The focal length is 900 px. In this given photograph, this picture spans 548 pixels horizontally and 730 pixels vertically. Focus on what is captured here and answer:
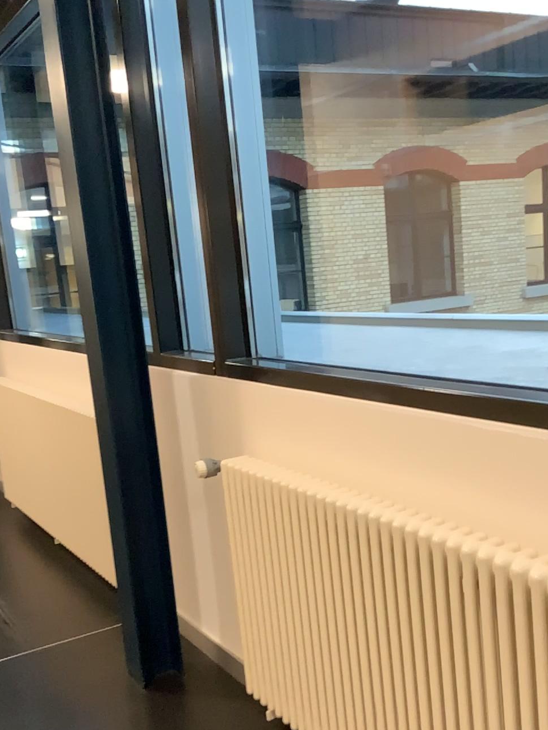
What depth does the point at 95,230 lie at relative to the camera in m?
2.95

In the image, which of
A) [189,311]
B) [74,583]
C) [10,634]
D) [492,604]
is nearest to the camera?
[492,604]

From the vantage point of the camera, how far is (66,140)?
2900mm

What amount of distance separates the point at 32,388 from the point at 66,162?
1724 millimetres

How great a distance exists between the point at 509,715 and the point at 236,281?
165 centimetres

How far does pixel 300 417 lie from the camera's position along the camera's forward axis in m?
2.42

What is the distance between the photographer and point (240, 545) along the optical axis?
259cm

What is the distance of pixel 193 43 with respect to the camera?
9.13 ft

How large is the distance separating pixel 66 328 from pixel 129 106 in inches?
55.6

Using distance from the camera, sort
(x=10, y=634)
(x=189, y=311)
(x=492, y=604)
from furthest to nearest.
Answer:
(x=10, y=634) > (x=189, y=311) > (x=492, y=604)

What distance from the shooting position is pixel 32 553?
465 cm

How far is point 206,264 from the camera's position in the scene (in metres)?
2.85

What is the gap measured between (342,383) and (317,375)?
0.15m

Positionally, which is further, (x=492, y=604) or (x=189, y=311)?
(x=189, y=311)

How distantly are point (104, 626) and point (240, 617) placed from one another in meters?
1.19

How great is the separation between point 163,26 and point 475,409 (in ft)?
5.68

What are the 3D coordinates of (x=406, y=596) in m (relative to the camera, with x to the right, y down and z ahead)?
(0.28, 0.49, 1.86)

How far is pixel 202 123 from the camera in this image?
110 inches

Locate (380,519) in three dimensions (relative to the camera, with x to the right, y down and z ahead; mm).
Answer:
(229, 332, 1907)

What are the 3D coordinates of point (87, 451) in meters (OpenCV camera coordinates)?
(-0.81, 0.38, 3.92)

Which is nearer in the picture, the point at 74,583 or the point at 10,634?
the point at 10,634

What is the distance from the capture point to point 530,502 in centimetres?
166
